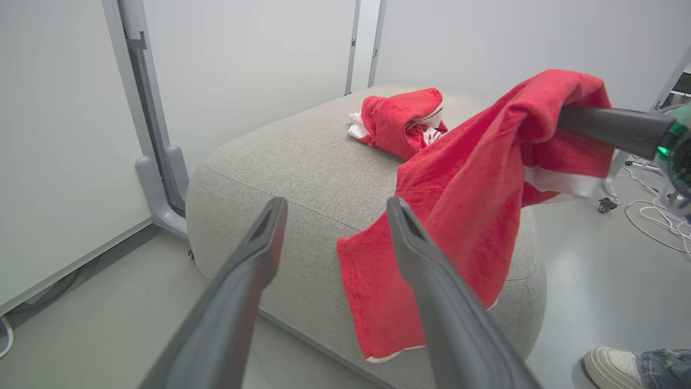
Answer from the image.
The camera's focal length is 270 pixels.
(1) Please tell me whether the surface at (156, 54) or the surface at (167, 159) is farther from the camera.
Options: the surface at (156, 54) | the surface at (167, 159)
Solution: the surface at (167, 159)
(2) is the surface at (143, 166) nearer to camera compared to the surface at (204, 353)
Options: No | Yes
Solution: No
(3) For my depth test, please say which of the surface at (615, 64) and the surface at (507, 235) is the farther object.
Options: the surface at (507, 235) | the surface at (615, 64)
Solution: the surface at (615, 64)
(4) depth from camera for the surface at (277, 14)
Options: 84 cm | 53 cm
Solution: 84 cm
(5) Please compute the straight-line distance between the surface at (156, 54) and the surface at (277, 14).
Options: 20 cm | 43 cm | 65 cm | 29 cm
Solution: 43 cm
